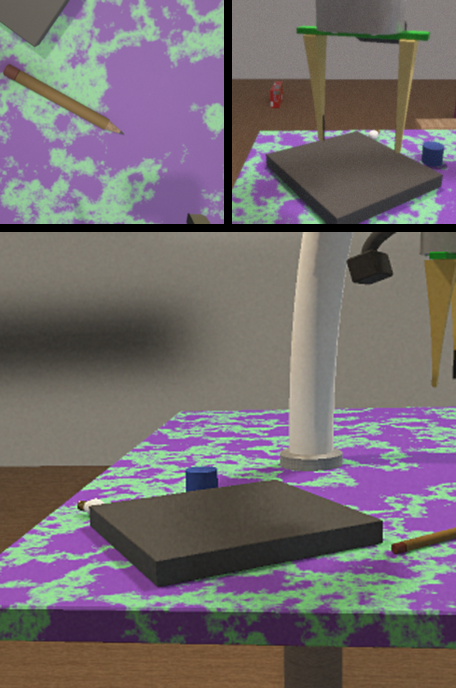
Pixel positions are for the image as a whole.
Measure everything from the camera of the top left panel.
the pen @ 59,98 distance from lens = 24.0 centimeters
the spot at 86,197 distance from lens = 28.0 centimeters
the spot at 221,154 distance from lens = 27.5 centimeters
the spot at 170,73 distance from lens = 25.0 centimeters
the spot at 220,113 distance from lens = 26.3 centimeters
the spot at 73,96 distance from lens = 25.0 centimeters
